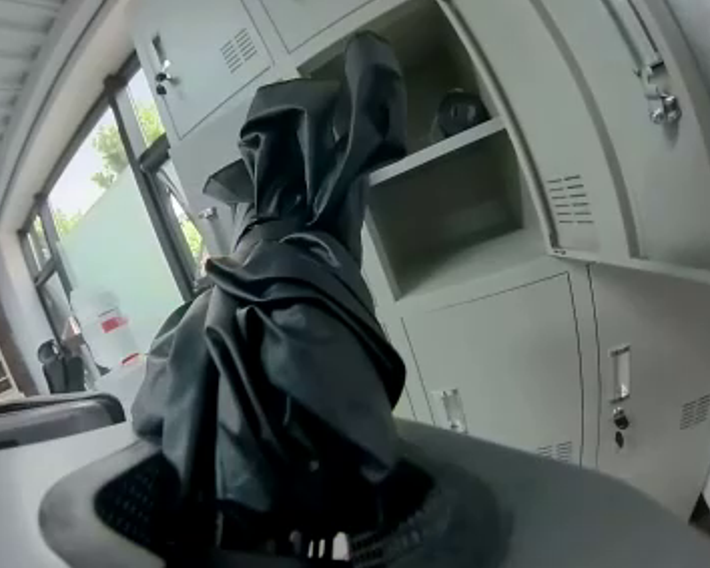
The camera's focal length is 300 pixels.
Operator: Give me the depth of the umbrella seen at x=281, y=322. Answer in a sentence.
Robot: From the lens, the umbrella seen at x=281, y=322 is about 3.2 in away.
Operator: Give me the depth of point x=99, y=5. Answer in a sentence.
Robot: From the lens, point x=99, y=5 is about 32.0 in away.
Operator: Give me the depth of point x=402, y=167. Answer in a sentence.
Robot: From the lens, point x=402, y=167 is about 19.0 in away.
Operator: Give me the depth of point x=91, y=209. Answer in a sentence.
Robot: From the lens, point x=91, y=209 is about 65.3 in away.
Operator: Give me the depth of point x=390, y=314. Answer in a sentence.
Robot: From the lens, point x=390, y=314 is about 20.0 in away.
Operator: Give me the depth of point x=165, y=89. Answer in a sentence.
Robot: From the lens, point x=165, y=89 is about 17.8 in away.
